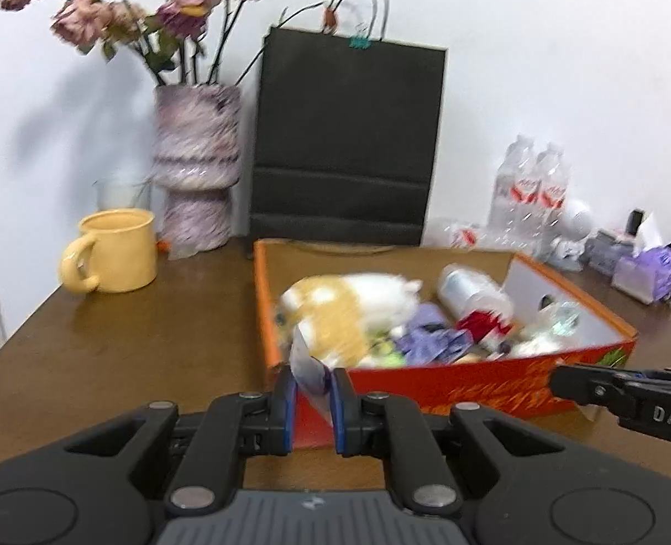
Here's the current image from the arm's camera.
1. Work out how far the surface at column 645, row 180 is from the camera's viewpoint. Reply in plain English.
The surface at column 645, row 180 sits 744mm from the camera.
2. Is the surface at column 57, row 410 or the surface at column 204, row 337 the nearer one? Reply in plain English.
Of the surface at column 204, row 337 and the surface at column 57, row 410, the one nearer the lens is the surface at column 57, row 410.
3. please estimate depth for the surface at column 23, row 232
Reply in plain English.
Along the camera's viewing axis, the surface at column 23, row 232 is 633mm out.
